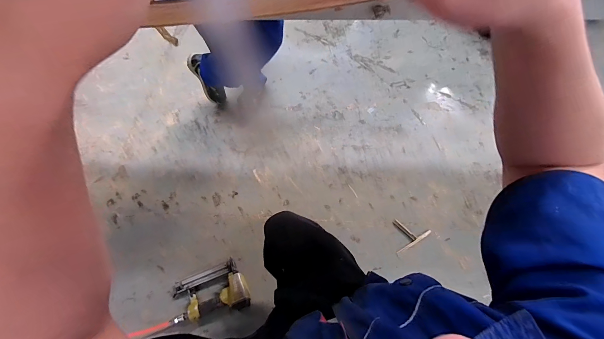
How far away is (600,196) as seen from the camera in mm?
240

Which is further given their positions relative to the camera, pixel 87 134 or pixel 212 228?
pixel 87 134

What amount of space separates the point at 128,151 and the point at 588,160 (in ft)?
4.64

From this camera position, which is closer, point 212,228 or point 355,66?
point 212,228

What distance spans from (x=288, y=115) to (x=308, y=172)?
0.32m

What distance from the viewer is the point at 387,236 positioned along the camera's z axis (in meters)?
0.98

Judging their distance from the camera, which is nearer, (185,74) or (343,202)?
(343,202)

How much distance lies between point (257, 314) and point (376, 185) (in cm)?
65.0

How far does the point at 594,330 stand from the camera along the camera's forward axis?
17.4 centimetres

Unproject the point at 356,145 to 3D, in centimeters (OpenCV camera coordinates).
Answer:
(24.5, -10.9, 117.0)

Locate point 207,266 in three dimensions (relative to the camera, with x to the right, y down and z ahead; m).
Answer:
(-0.335, 0.345, 0.929)

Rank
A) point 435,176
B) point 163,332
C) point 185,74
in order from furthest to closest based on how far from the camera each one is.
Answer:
1. point 185,74
2. point 435,176
3. point 163,332

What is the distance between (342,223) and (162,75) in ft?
4.11

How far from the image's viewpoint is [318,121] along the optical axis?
4.074 ft

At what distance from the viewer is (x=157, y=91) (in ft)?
4.51

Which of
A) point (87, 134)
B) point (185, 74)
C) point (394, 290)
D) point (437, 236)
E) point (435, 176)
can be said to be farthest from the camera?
point (185, 74)

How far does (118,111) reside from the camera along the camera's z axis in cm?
128.5

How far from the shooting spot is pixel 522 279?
230 mm

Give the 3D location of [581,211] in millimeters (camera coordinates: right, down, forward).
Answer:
(246, 37, 231)

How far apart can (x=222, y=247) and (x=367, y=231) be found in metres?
0.54

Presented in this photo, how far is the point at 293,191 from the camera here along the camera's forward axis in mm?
1080

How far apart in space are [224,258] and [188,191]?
1.108ft
